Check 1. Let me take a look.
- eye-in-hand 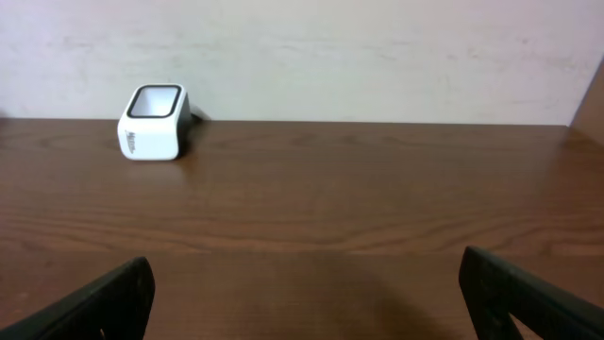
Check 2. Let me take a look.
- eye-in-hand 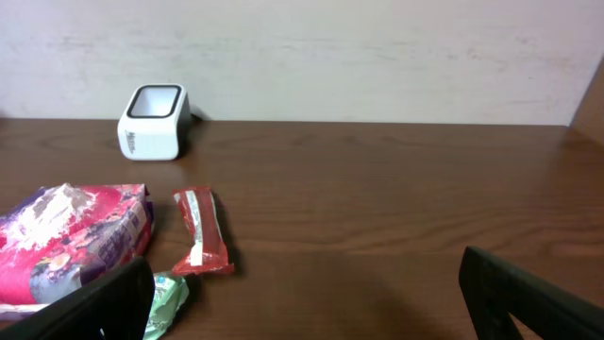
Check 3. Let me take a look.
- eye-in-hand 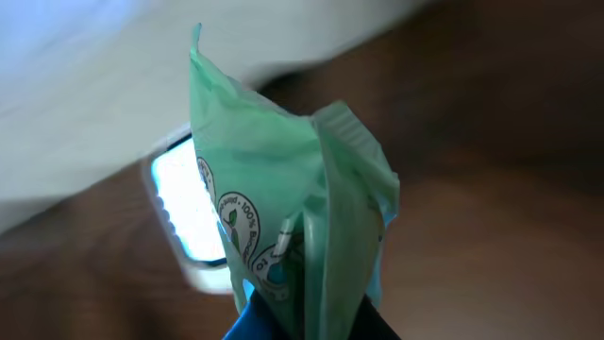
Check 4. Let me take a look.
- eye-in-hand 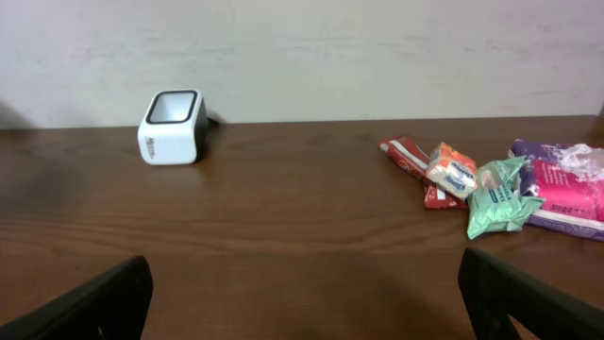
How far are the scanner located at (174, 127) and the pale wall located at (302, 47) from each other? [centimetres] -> 25.7
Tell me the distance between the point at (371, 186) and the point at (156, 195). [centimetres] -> 29.8
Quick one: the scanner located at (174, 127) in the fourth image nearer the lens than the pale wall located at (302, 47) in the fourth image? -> yes
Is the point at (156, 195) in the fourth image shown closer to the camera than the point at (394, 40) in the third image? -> no
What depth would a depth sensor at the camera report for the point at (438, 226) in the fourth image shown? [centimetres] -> 34.8
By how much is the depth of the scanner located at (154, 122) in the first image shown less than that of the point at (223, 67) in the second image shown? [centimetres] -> 11.2
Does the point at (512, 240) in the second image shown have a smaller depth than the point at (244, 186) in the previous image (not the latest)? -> no
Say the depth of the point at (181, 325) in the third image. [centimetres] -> 28.8
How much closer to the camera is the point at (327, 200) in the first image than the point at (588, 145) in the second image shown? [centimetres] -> 13.9
